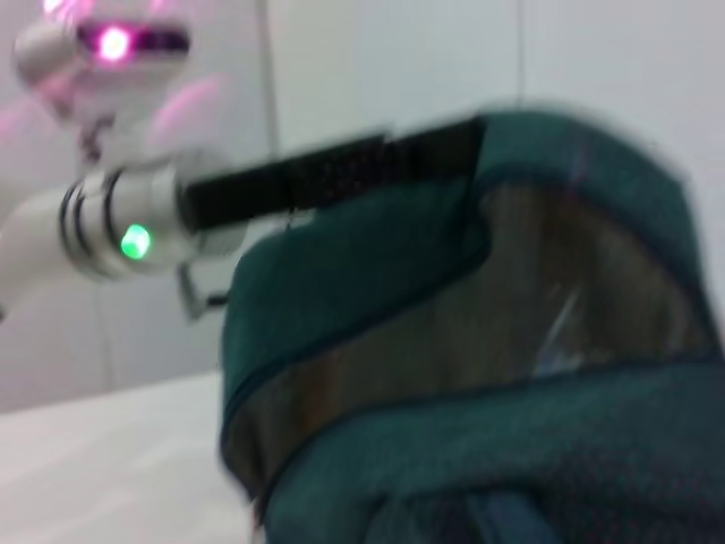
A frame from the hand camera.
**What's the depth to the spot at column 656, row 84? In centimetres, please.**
48.7 cm.

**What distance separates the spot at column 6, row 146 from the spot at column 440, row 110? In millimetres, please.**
831 mm.

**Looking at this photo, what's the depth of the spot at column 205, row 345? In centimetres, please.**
140.9 cm.

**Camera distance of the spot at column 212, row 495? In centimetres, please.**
51.7 cm.

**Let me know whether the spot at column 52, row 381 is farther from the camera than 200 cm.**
No.

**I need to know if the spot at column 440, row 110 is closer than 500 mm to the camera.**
No.

